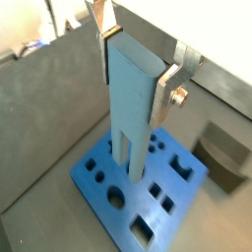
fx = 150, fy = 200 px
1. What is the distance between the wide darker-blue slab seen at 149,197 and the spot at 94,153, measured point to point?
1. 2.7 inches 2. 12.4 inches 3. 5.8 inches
3
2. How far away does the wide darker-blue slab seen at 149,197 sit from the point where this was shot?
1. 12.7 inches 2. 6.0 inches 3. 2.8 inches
1
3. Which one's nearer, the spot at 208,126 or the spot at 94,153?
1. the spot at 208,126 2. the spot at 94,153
2
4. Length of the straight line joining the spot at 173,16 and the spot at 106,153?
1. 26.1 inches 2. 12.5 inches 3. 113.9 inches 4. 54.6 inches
2
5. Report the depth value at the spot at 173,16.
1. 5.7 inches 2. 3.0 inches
2
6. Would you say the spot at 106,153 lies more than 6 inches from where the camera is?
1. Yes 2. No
1
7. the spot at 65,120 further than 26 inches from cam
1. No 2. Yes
1
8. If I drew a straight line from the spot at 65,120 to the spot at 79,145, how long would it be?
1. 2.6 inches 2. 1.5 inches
1
